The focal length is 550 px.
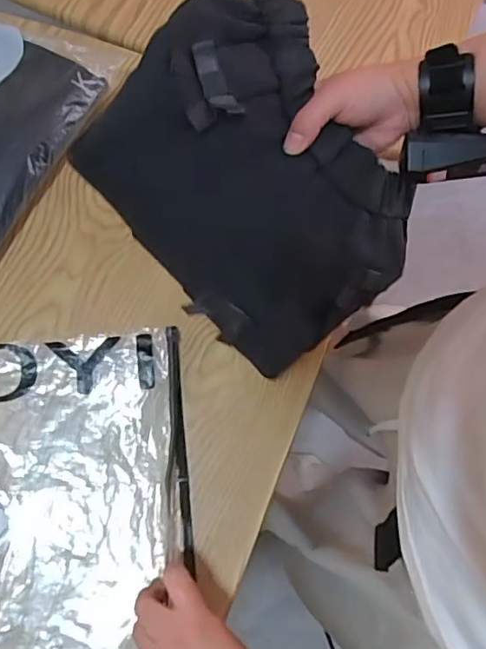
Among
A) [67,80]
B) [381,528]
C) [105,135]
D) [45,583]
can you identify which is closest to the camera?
[105,135]

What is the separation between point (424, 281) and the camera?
1481 millimetres

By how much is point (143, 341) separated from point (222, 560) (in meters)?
0.213

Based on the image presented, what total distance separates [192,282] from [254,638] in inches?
39.04

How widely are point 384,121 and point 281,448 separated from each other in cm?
32.2

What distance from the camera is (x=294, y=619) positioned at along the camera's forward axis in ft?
3.918

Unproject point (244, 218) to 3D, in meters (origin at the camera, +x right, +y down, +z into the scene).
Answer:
(0.000, -0.080, 0.414)

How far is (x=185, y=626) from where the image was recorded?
434 millimetres

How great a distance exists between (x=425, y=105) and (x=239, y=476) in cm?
36.4

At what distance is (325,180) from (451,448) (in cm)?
20.3

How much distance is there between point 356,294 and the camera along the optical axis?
19.05 inches

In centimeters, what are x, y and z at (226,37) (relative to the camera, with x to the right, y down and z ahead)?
(-1.2, -19.8, 36.6)

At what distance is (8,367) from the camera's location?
535mm

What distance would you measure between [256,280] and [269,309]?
26 millimetres

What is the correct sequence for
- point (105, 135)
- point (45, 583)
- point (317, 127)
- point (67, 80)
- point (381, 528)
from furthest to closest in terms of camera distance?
1. point (67, 80)
2. point (45, 583)
3. point (381, 528)
4. point (317, 127)
5. point (105, 135)

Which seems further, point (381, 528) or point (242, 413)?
point (242, 413)

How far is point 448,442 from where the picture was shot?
0.361 meters

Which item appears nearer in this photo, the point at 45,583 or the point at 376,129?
the point at 376,129

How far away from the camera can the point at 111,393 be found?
54.4cm

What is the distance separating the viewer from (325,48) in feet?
2.274

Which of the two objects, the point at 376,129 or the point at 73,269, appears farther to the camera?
the point at 73,269

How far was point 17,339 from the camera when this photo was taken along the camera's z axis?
546 millimetres

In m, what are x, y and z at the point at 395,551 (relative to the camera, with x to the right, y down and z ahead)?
(0.104, 0.157, 0.422)
